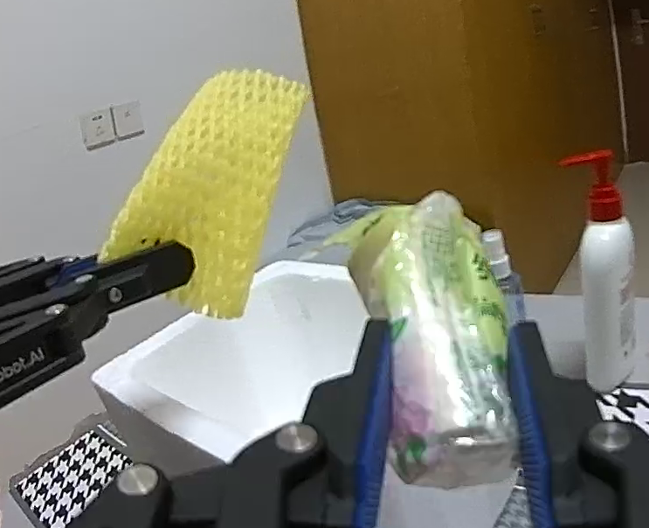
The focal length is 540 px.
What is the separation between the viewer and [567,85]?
2138 mm

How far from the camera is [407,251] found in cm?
13.4

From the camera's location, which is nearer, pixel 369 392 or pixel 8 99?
pixel 369 392

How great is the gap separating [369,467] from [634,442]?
0.044 meters

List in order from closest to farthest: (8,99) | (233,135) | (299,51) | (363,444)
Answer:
(363,444) < (233,135) < (8,99) < (299,51)

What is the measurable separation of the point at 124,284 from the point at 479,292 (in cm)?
13.3

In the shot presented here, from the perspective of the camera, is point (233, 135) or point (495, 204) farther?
point (495, 204)

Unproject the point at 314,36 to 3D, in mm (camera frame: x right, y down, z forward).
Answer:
(-57, -742, 1663)

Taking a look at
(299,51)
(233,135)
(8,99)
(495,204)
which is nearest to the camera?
(233,135)

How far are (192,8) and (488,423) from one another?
149.9 centimetres

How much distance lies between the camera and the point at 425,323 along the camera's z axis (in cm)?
12.0

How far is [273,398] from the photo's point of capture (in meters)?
0.394

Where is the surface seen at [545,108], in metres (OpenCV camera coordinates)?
(0.855, -0.605, 1.905)

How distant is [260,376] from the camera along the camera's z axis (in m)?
0.383

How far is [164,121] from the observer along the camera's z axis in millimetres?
1336

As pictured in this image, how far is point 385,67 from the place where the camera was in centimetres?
154.3

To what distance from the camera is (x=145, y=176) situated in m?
0.220

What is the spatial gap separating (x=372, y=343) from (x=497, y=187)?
1551 millimetres

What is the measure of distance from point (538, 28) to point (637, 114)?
1.952 m

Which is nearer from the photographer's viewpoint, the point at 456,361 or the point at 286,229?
the point at 456,361

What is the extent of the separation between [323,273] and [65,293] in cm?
21.7

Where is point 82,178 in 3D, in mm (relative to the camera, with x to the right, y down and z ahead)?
(-588, -180, 1180)

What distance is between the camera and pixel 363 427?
91mm
